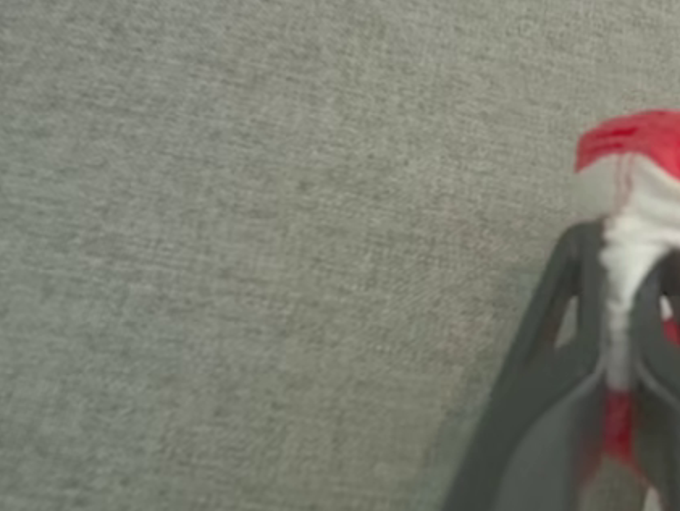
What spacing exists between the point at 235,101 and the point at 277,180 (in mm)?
18

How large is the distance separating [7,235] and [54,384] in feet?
0.084

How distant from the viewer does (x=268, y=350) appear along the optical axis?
0.136m

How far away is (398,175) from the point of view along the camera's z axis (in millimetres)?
148

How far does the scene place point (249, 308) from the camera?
0.453 feet

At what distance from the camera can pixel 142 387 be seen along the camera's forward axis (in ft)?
0.439

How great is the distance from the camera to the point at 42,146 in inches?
5.87

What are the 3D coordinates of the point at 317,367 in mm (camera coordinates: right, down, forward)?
(-3, 18, 134)

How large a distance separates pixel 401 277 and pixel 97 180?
0.170 feet

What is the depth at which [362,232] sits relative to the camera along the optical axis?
14.3cm

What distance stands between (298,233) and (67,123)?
0.043 m

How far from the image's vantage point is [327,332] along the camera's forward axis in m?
0.136

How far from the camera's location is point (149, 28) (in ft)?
0.522

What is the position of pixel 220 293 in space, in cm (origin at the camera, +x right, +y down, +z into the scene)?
(-1.8, 0.6, 13.9)

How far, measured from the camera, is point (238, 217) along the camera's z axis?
14.4 cm

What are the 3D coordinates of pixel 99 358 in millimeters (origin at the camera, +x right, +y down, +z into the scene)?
(-34, 15, 135)

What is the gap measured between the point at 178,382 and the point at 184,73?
5.7cm

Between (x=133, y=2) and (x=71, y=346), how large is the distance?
6.6 cm
